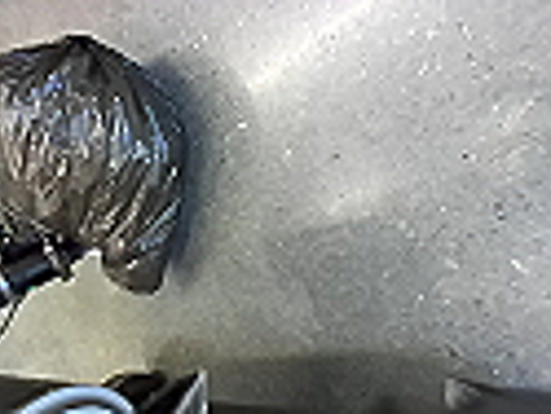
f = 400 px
From the viewpoint of this photo, the bag located at <85, 138> is four hundred fifty-five millimetres away.
Point <169, 301> and the bag located at <85, 138> are three hundred nineteen millimetres apart.
Out of point <539, 59> and point <169, 301>, the one further from the camera is point <169, 301>.
Checking point <134, 46> against point <323, 284>, the one with less depth is point <323, 284>.
The camera sees point <279, 125> at a depth of four hundred seventy-three millimetres.
The Euclidean distance from point <134, 46> to point <297, 182> measures three hundred thirty-one millimetres.
In the real scene, point <323, 284> and point <539, 59> are separated by three hundred eleven millimetres, point to point.
In this image, the depth of point <297, 182> is roughly four hundred seventy-six millimetres.
